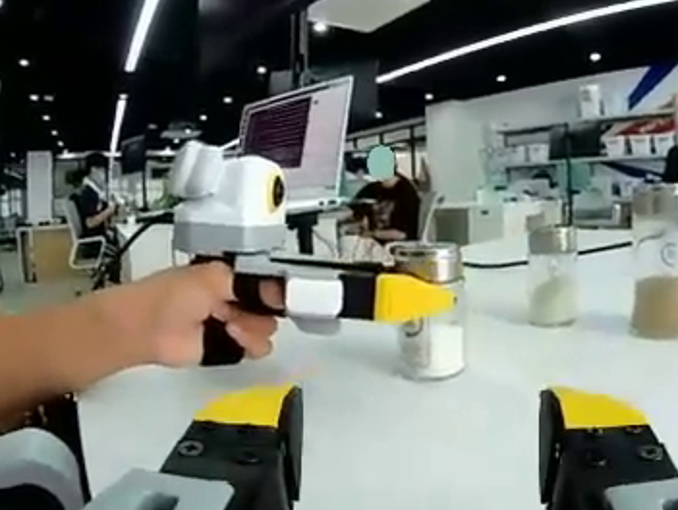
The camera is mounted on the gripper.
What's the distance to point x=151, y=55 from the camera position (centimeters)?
421.3
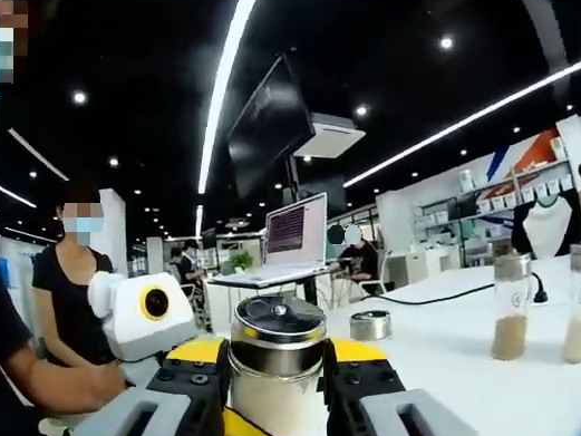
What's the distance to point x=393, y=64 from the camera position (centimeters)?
224.2
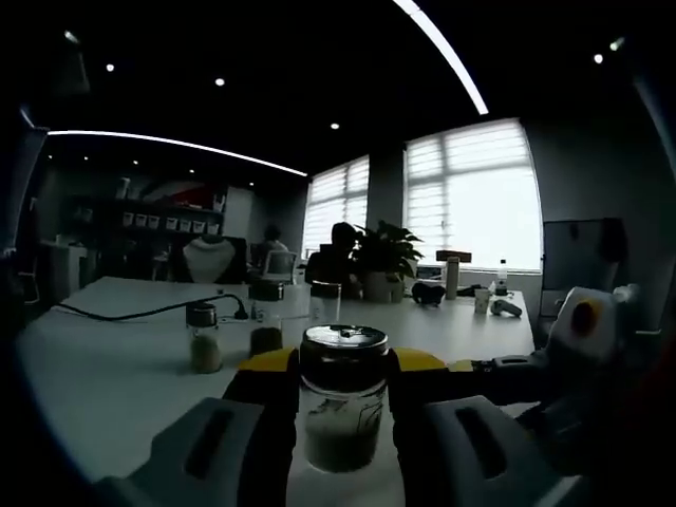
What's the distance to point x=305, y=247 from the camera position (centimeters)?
433.9
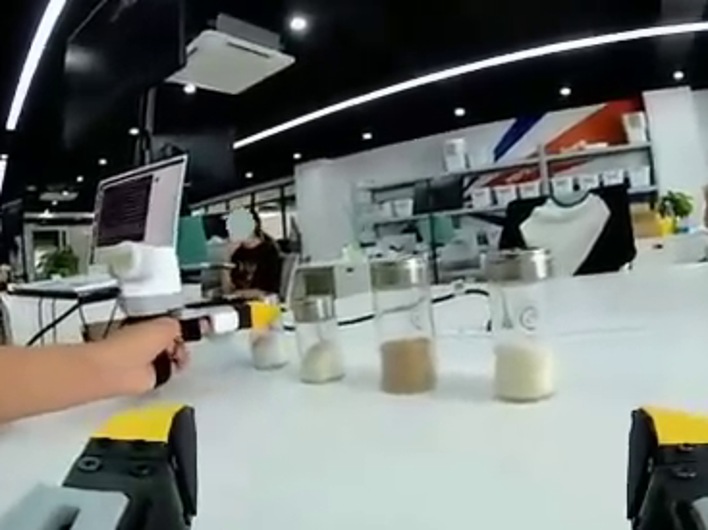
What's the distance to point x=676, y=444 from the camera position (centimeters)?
7.0
